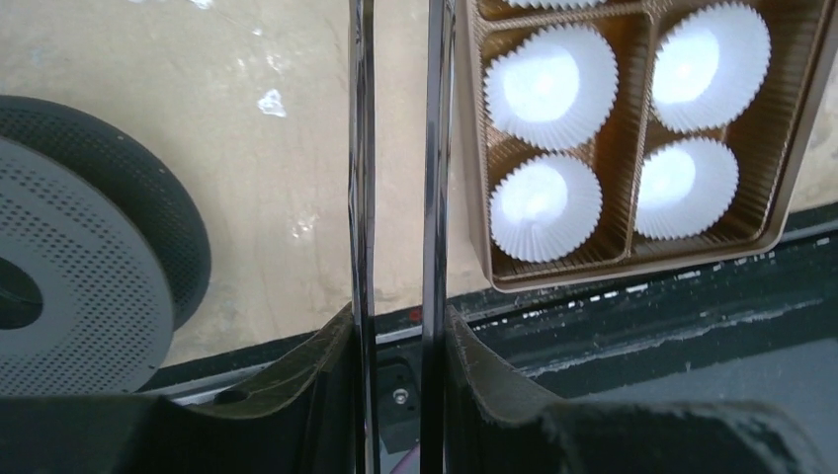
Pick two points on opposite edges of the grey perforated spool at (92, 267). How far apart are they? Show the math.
Real size ≈ 7.8 cm
Edge pixels: (18, 267), (160, 267)
Size in the image = 160 - 18 = 142 px
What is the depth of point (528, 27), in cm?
23.3
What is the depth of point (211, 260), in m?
0.319
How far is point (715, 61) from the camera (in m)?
0.264
